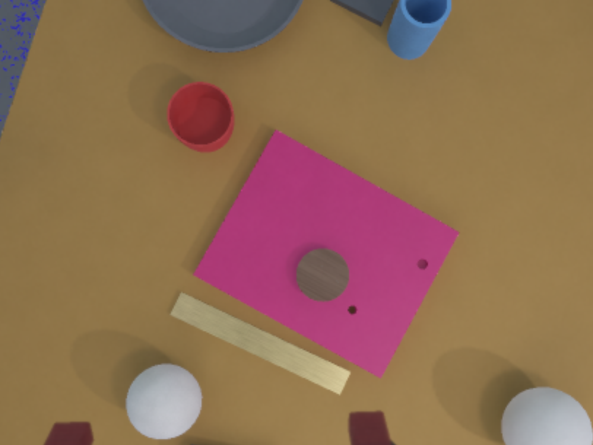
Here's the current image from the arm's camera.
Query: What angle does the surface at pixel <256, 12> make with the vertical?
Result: 89°.
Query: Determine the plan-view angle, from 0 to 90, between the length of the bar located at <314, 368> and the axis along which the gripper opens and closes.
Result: 27°.
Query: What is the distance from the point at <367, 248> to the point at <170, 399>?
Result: 19.5 centimetres.
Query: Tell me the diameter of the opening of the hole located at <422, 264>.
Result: 0.9 centimetres.
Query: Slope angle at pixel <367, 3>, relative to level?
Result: 1°.
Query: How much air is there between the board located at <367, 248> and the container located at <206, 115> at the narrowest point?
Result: 2.9 centimetres.
